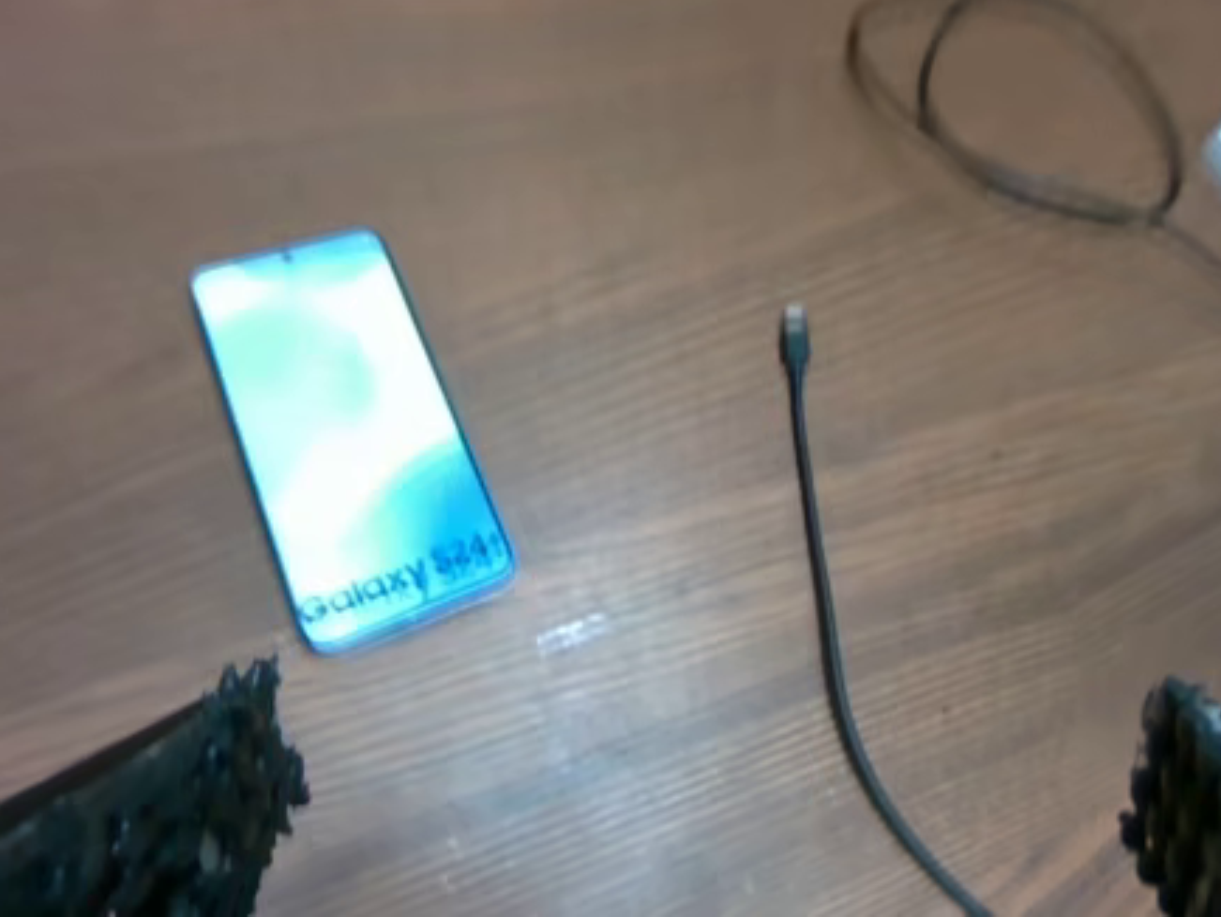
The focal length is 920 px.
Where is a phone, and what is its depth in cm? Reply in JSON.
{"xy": [395, 552], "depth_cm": 32.0}
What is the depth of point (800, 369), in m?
0.398
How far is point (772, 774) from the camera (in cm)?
32.4
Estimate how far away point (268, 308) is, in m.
0.350
